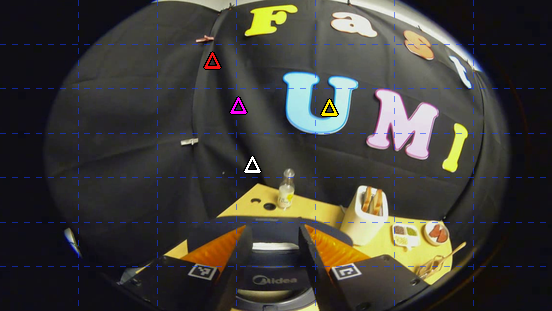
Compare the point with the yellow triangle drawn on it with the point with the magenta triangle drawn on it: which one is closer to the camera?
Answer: The point with the yellow triangle drawn on it
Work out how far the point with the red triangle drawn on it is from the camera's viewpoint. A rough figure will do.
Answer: 71 cm
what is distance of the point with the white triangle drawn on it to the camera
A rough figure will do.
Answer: 86 cm
